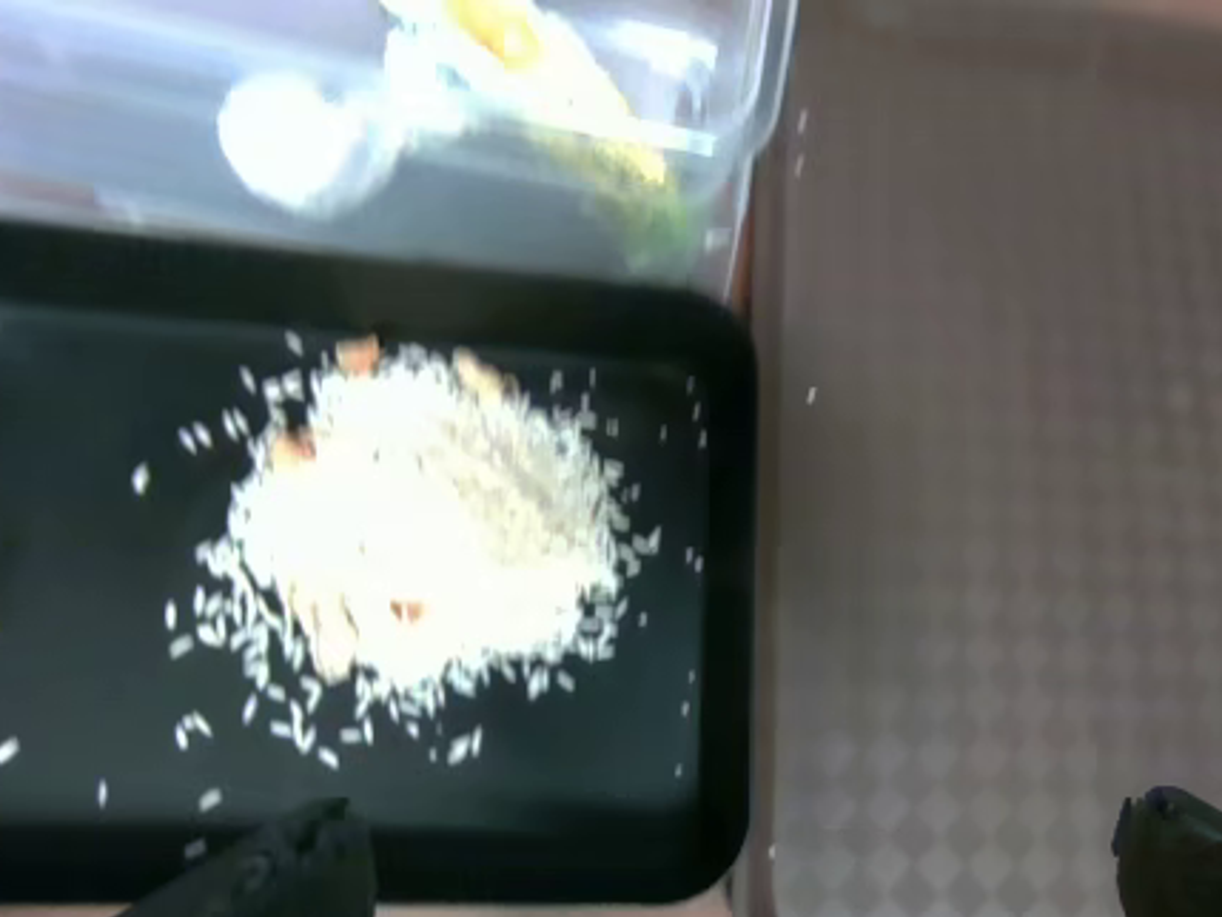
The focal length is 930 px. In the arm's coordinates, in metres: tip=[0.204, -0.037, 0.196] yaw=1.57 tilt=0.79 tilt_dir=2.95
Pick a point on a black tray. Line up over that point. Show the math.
Black tray: pixel (32, 343)
Going straight down, the gripper lands at: (606, 821)
Offset right in the image: about -0.192 m
Offset up in the image: about 0.144 m
Image right, in the arm's axes = (cos(yaw), sin(yaw)) = (cos(1.57), sin(1.57)) = (0.001, 1.000)
Image up, in the arm's axes = (-sin(yaw), cos(yaw)) = (-1.000, 0.001)
Move = offset right * image right + offset up * image up = -0.192 * (0.001, 1.000) + 0.144 * (-1.000, 0.001) = (-0.144, -0.192) m
Goal = tip + move = (0.204, -0.037) + (-0.144, -0.192) = (0.060, -0.229) m
Length of the move = sqrt((-0.144)^2 + (-0.192)^2) = 0.240 m
Already lined up (within 0.02 m)? 0.240 >= 0.02, so no
